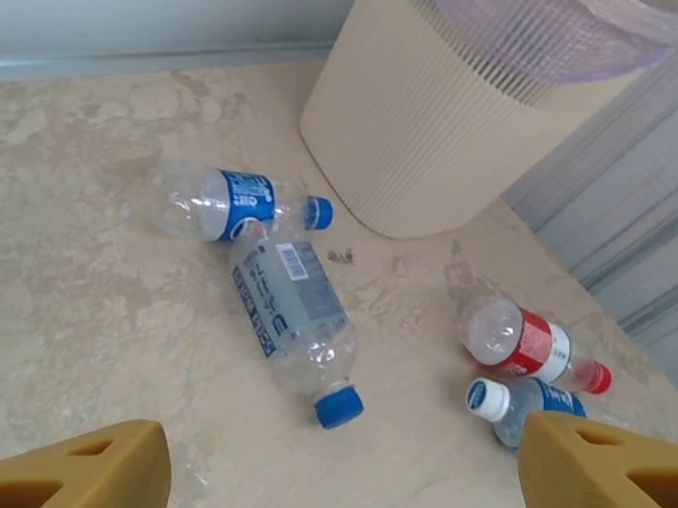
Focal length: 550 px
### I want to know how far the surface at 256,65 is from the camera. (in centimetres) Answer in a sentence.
Looking through the camera, the surface at 256,65 is about 65.8 cm away.

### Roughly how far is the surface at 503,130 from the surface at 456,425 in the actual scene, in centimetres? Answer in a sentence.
Measured point to point, the surface at 503,130 and the surface at 456,425 are 25.3 cm apart.

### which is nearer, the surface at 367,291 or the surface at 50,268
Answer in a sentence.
The surface at 367,291 and the surface at 50,268 differ in depth, and the closer of them is the surface at 50,268.

